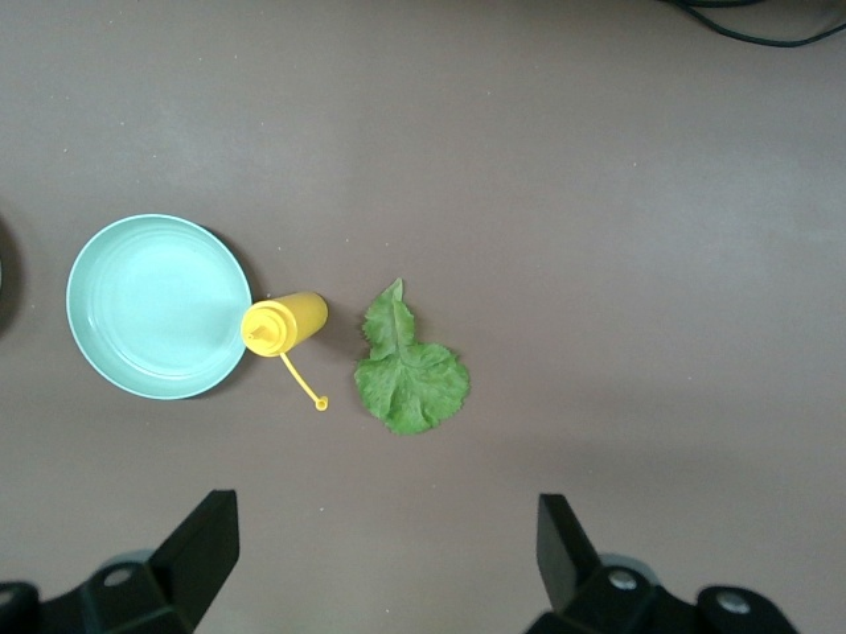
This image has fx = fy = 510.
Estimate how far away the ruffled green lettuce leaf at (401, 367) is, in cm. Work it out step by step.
Real size: about 14.6 cm
Endpoints: (364, 317), (441, 422)
Apparent size = sqrt((441 - 364)^2 + (422 - 317)^2) = 130 px
Distance from the camera = focal length * real size / apparent size = 510 * 14.6 / 130 = 57.3 cm
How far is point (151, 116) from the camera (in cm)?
53.6
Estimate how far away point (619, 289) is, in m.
0.555
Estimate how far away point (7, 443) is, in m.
0.589
